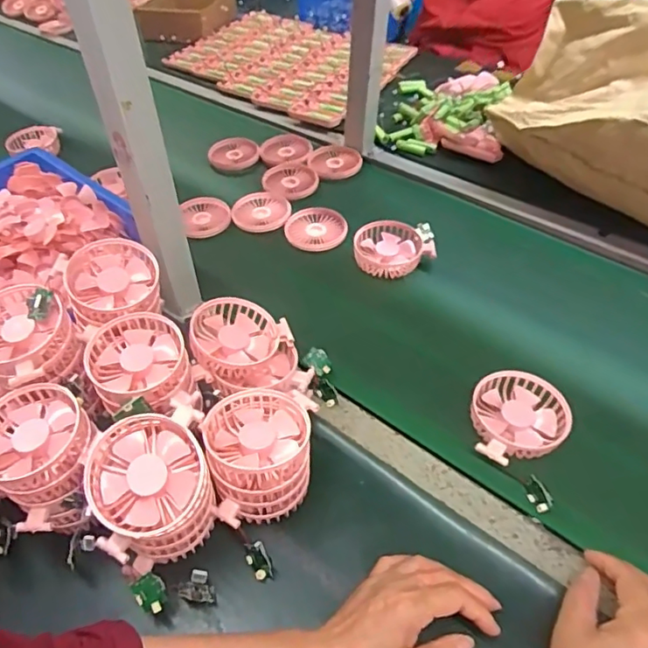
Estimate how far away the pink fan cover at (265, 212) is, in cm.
80.4
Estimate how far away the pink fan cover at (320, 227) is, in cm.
76.7
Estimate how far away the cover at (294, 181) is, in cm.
85.2
